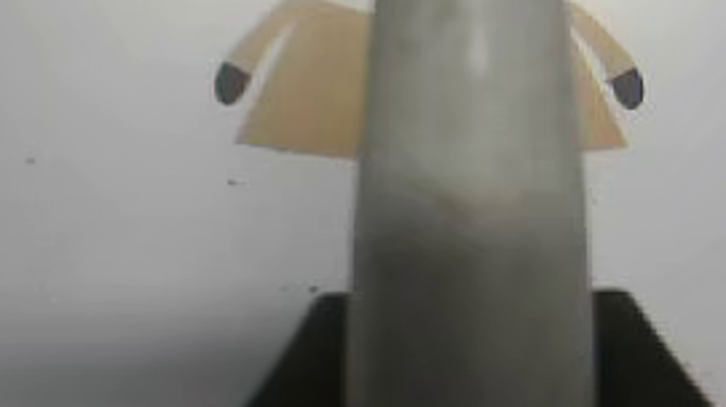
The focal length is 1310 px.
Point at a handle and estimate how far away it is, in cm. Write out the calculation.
Location: (472, 81)
Opposite edges: (357, 210), (585, 210)
Size in pixels = 585 - 357 = 228 px
Actual size ≈ 1.6 cm
Distance = focal length · actual size / size in pixels = 1310 · 1.6 / 228 = 9.2 cm
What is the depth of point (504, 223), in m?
0.087
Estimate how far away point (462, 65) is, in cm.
8.9
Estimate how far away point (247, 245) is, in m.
0.206
